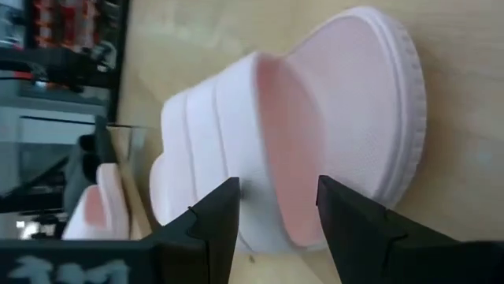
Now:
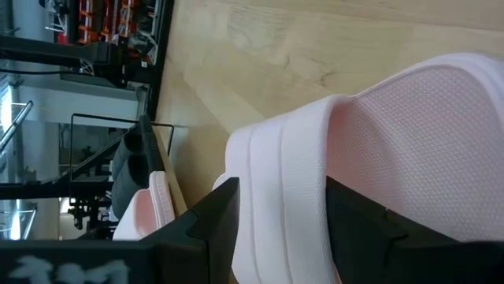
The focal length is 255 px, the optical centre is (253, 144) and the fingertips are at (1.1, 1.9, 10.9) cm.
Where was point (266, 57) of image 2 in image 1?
[204, 44]
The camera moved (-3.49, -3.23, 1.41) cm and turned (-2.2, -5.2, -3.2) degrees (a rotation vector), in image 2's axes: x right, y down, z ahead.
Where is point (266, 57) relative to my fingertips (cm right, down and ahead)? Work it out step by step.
Match in image 1: (204, 44)
Lens distortion: small
Corrected for the turn = (204, 44) rotated by (2.2, 5.2, 3.2) degrees = (233, 32)
Shift in x = 233 - 266 = -33 px
Pixels from centre = 233 - 253 = -20 px
Depth = (focal length * move right - pixels from centre * move ahead) / shift = (255 * (-3.49) - (-20) * 1.41) / (-33) = (-889.95 - (-28.2)) / (-33) = -861.75 / (-33) = 26.1 cm
Right of the camera = (x - centre x) * depth / focal length = (266 - 253) * 26.1 / 255 = 1.3 cm
Down from the camera = (y - centre y) * depth / focal length = (57 - 144) * 26.1 / 255 = -8.9 cm
Offset = (right, down, depth) - fingertips = (1.3, -8.9, 26.1) - (1.1, 1.9, 10.9) = (0.2, -10.8, 15.2) cm
Between the fingers? no
